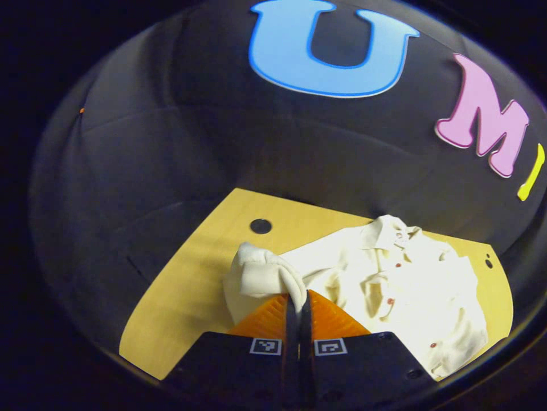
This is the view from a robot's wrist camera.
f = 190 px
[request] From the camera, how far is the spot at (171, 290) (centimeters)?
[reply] about 28.2 centimeters
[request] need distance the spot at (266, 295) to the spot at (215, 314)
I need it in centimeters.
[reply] about 20.2 centimeters
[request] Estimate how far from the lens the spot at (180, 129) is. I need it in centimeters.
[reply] about 42.3 centimeters
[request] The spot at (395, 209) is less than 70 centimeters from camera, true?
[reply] yes
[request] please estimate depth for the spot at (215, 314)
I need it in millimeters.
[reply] about 252 millimeters
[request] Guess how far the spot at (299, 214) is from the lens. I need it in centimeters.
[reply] about 49.4 centimeters
